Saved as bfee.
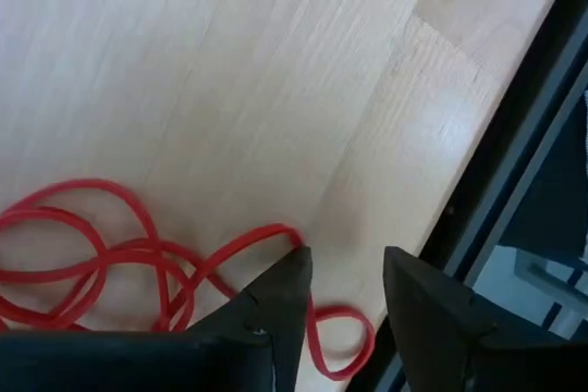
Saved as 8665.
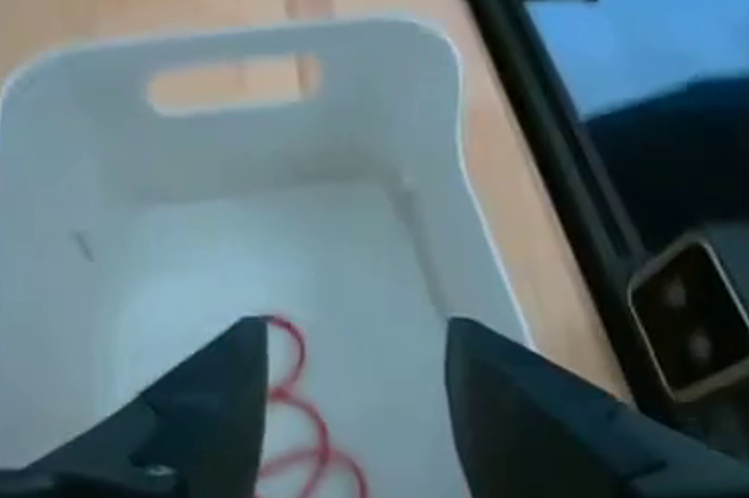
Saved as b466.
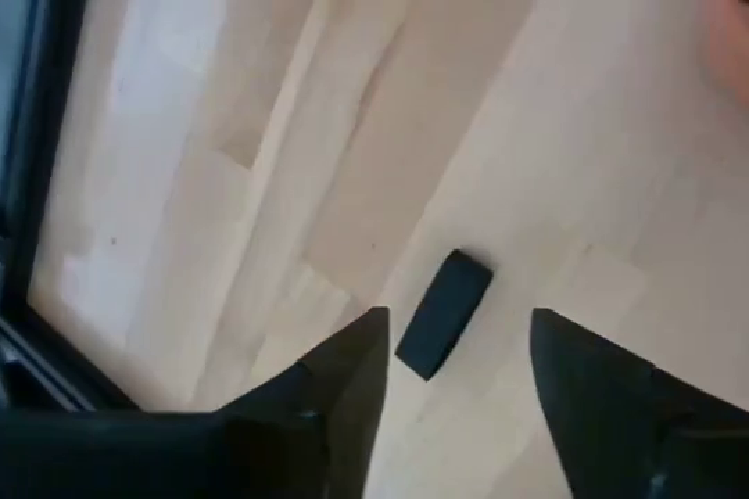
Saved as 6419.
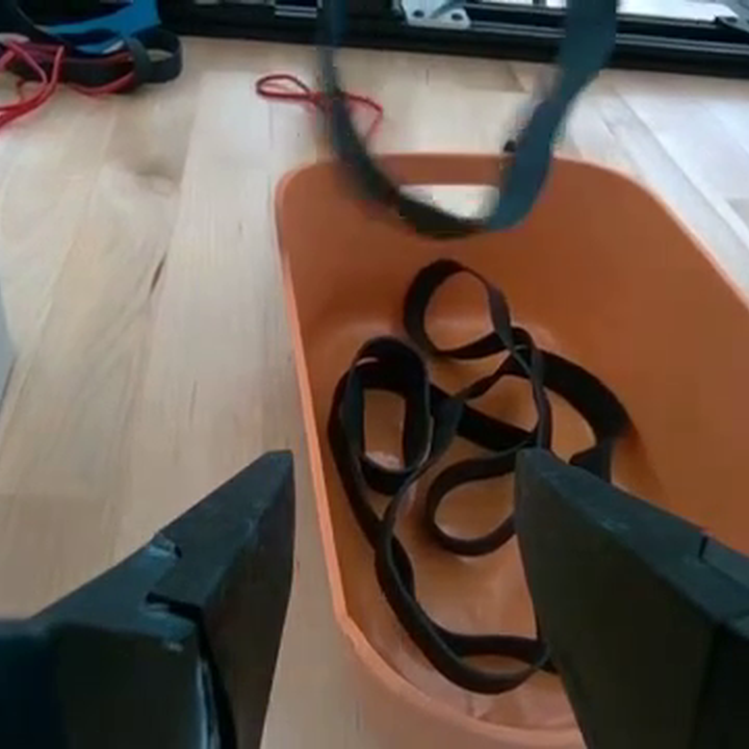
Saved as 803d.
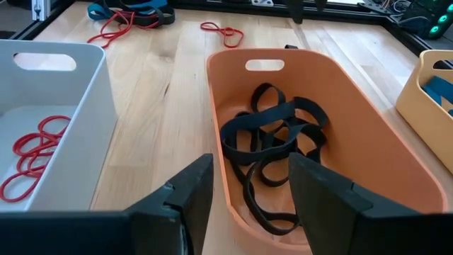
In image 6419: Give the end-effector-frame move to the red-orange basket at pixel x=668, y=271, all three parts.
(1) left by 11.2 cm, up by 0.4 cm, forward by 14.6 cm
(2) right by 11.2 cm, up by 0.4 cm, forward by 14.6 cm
(2)

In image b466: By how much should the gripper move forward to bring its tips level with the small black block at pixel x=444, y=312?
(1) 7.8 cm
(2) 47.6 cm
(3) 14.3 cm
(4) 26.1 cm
(1)

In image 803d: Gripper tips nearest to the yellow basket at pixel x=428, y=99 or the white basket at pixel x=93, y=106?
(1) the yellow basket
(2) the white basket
(2)

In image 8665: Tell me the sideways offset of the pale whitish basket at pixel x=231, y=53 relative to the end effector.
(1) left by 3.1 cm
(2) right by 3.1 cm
(1)

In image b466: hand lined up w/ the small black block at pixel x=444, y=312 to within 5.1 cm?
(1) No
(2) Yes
(2)

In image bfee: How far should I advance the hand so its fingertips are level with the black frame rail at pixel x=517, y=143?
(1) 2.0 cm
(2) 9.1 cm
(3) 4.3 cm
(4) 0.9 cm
(1)

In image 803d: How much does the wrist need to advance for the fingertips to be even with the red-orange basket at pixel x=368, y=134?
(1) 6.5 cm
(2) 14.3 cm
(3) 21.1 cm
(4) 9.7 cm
(4)

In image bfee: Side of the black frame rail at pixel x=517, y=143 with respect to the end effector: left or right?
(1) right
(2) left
(1)

